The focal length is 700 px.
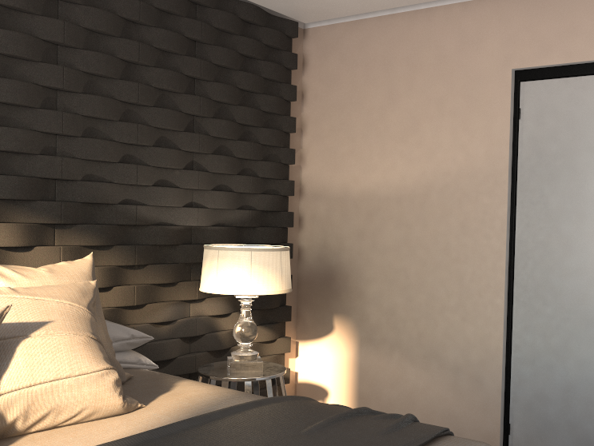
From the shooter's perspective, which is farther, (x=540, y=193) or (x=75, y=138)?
(x=540, y=193)

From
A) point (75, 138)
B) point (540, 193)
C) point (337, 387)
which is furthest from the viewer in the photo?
point (337, 387)

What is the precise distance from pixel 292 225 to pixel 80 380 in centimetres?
248

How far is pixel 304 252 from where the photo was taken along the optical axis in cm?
464

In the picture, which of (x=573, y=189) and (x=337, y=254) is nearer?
(x=573, y=189)

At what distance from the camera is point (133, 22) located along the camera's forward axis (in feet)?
11.8

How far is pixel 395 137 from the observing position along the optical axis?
4.20m

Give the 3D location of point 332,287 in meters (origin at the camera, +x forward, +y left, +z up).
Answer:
(4.49, -0.23, -0.41)

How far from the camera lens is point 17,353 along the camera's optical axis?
2.05 meters

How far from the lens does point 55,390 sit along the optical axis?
6.78ft

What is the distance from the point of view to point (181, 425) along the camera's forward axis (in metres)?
2.05

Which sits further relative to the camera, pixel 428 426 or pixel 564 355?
pixel 564 355

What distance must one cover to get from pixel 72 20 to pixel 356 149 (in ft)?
5.87

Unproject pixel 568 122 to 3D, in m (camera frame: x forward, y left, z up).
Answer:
(3.56, -1.42, 0.53)

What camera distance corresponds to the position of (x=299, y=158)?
184 inches

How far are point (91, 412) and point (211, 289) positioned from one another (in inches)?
53.1

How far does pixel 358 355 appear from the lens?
435cm

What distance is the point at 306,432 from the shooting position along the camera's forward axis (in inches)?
79.3

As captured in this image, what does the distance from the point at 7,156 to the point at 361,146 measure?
2.04m

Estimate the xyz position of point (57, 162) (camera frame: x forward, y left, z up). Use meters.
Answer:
(3.25, 1.04, 0.26)

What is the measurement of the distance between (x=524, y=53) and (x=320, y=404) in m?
2.29

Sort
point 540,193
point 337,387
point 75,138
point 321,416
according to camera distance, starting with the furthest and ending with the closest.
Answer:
point 337,387, point 540,193, point 75,138, point 321,416

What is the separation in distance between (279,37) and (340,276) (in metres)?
1.52
